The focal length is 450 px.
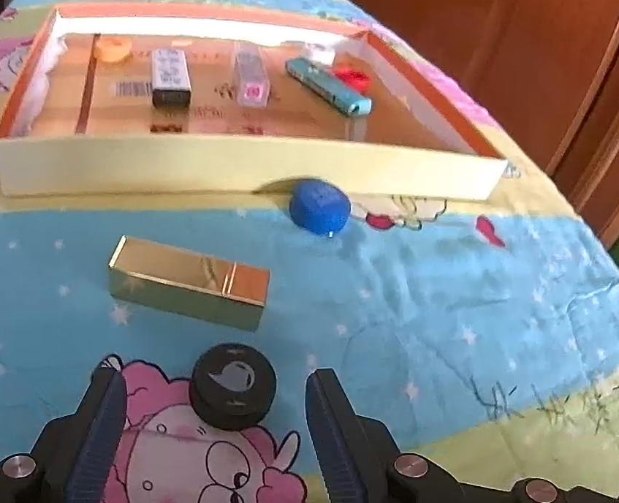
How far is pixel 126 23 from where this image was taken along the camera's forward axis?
0.334 metres

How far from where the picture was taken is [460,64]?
0.773m

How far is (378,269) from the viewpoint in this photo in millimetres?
219

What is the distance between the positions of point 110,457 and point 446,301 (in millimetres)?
174

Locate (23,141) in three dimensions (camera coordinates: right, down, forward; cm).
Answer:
(-12.3, -5.0, 16.4)

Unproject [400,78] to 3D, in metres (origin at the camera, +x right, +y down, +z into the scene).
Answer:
(0.086, -0.152, 0.378)

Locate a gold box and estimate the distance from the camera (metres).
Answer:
[189,289], 0.160 metres

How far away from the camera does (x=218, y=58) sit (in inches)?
13.50

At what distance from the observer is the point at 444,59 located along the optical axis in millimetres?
797

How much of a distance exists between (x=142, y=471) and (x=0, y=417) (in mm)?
52

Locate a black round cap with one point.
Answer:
(233, 395)

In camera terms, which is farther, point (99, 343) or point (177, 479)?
point (99, 343)

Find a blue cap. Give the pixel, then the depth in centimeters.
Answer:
(321,207), 22.0 centimeters

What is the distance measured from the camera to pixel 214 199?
22.1 cm

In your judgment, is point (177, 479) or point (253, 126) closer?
point (177, 479)

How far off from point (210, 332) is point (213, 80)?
21.6 cm

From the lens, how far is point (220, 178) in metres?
0.219

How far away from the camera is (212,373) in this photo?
0.143 meters

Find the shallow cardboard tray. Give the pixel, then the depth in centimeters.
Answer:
(242, 183), 22.7 centimeters

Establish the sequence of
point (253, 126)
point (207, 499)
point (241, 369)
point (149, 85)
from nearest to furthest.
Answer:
point (207, 499) < point (241, 369) < point (253, 126) < point (149, 85)

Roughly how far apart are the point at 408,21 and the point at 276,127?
0.729 meters
